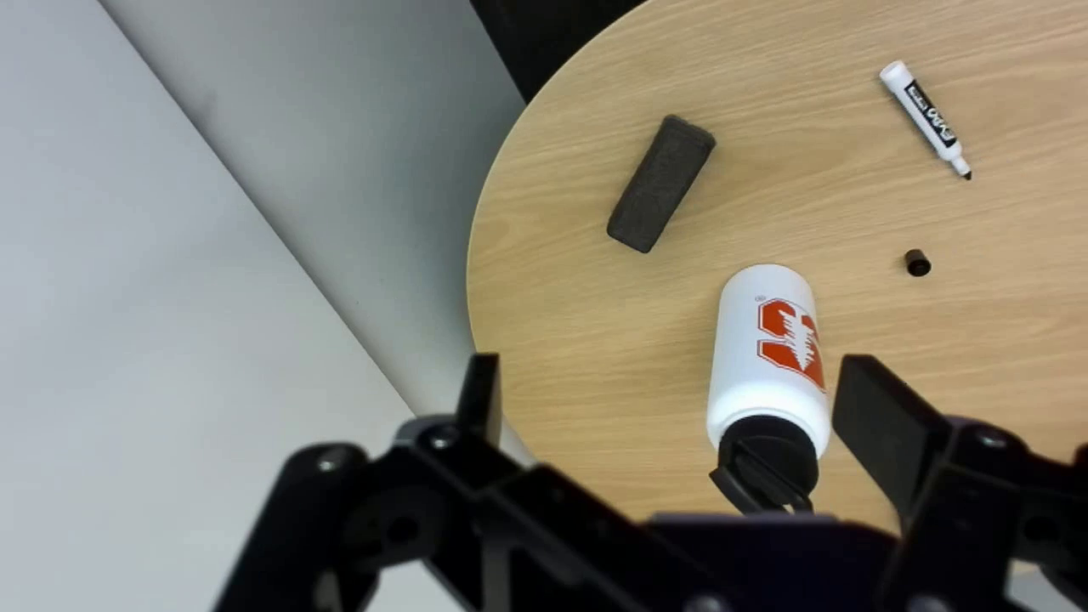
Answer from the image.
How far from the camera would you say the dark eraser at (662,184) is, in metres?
About 0.573 m.
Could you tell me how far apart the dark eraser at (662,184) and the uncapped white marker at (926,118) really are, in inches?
About 8.4 in.
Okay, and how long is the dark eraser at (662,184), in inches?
About 5.0 in.
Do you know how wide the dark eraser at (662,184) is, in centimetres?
About 5.1 cm.
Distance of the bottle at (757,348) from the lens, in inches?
About 19.6 in.
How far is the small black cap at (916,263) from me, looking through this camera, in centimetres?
About 55.5 cm.
